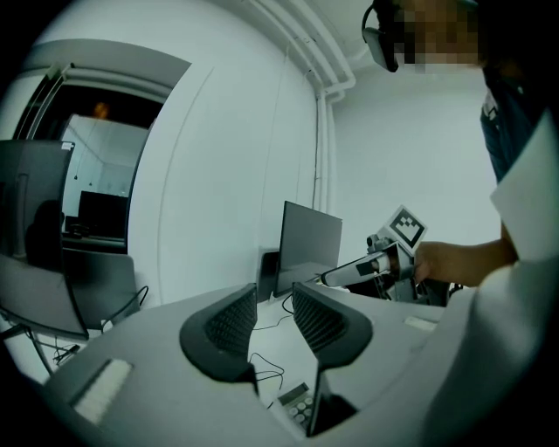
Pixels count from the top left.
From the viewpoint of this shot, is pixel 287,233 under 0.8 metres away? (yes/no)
Yes.
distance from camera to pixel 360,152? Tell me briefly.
Its depth is about 1.108 metres.
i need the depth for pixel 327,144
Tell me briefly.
About 1.169 metres from the camera.
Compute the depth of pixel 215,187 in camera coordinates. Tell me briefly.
The camera is 0.478 metres from pixel 215,187.
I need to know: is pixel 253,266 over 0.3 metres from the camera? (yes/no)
Yes.
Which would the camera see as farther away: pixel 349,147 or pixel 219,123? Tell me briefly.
Pixel 349,147, it's more distant.
